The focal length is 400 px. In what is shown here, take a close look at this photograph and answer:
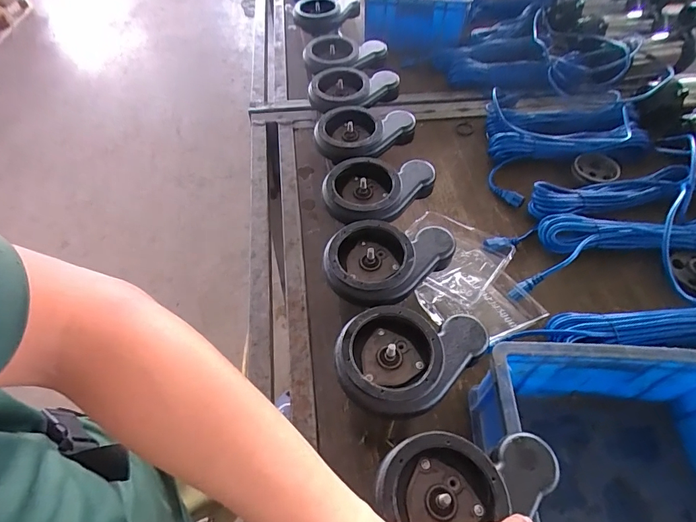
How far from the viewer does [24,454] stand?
285mm

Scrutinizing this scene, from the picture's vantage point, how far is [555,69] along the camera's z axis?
1086 mm

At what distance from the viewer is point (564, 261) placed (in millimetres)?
681

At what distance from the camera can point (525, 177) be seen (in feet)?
2.899

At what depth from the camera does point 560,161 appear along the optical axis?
890 mm

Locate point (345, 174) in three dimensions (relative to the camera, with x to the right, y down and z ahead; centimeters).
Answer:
(-0.4, -13.7, 62.9)

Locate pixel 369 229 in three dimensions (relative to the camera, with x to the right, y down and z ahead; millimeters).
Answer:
(29, -42, 538)

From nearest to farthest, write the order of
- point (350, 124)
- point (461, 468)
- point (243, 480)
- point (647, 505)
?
point (243, 480) < point (461, 468) < point (647, 505) < point (350, 124)

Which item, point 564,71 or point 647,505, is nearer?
point 647,505

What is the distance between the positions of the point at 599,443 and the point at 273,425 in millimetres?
522

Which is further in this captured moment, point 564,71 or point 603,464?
point 564,71

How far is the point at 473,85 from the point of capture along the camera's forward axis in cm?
110.9

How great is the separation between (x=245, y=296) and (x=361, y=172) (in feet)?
3.668

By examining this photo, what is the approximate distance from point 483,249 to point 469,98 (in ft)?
1.775

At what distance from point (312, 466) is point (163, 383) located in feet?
0.338

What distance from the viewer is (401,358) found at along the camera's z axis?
0.443 meters

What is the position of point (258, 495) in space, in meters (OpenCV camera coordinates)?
(-0.051, 0.133, 0.226)

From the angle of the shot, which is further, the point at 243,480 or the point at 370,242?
the point at 370,242

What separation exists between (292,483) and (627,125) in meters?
1.035

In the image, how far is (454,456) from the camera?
0.385 meters

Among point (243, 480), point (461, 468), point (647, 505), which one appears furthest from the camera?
point (647, 505)

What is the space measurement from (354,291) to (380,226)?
0.103 metres

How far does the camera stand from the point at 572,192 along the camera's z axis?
2.598 ft
